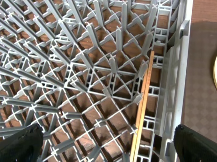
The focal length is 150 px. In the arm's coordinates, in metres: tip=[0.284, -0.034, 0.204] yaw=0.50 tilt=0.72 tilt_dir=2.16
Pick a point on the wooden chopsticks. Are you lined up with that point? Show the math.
Wooden chopsticks: at (144, 103)
Where the gripper would land if lowered vertically: (113, 124)
Offset right in the image ≈ 0.060 m
Offset up in the image ≈ 0.039 m
Image right, in the arm's axes = (cos(yaw), sin(yaw)) = (cos(0.50), sin(0.50)) = (0.878, 0.479)
Image up, in the arm's axes = (-sin(yaw), cos(yaw)) = (-0.479, 0.878)
Move = offset right · image right + offset up · image up = 0.060 · (0.878, 0.479) + 0.039 · (-0.479, 0.878) = (0.034, 0.063) m
New position = tip + move = (0.284, -0.034) + (0.034, 0.063) = (0.318, 0.029) m
Distance to move = √(0.034² + 0.063²) = 0.072 m
Lined up (within 0.02 m)? 0.072 ≥ 0.02, so no
